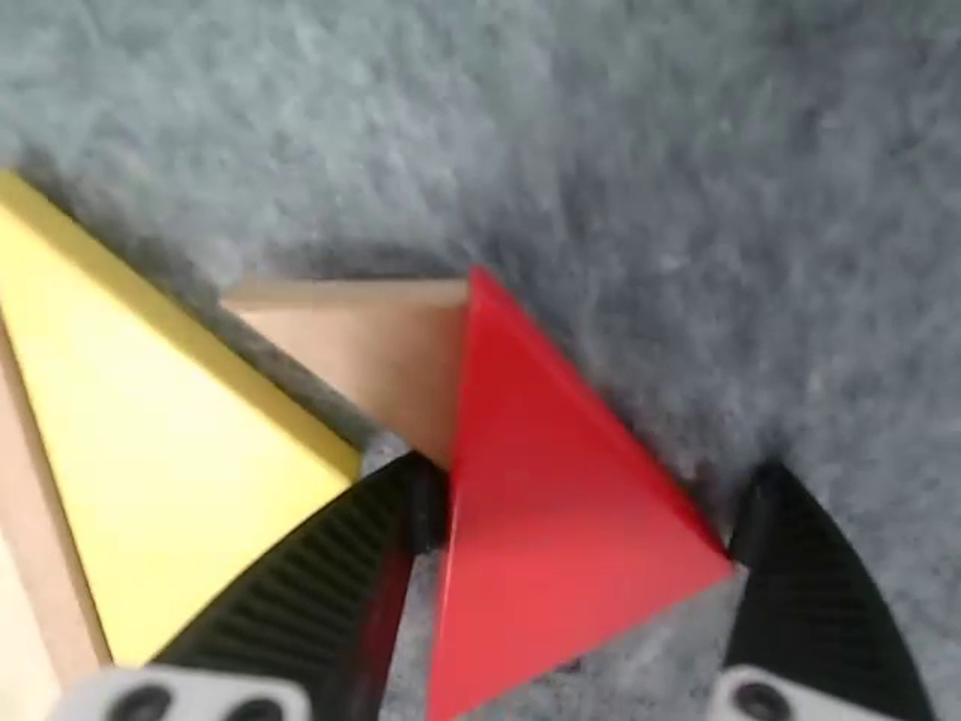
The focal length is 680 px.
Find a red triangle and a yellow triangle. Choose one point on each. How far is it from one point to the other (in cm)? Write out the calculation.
Red triangle: pixel (578, 539), depth ≈ 11.3 cm
Yellow triangle: pixel (188, 464), depth ≈ 11.2 cm
Difference in the image plane ≈ 6.6 cm
Depth difference = 11.3 - 11.2 = 0.1 cm
Straight-line distance = sqrt(difference in the image plane^2 + depth difference^2) = sqrt(6.6^2 + 0.1^2) = 6.6 cm
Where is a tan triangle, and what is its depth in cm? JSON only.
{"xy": [382, 341], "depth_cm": 9.9}
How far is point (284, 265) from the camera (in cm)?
10.1
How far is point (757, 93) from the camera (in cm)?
8.9
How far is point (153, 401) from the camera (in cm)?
10.6
